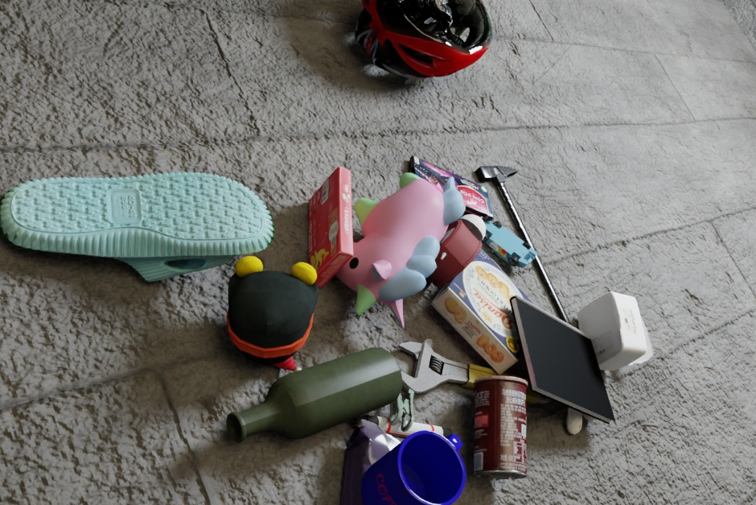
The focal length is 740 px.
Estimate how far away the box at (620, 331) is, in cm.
120.8
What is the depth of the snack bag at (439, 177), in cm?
118.3
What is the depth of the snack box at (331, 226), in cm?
94.6
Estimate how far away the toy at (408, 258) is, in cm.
96.7
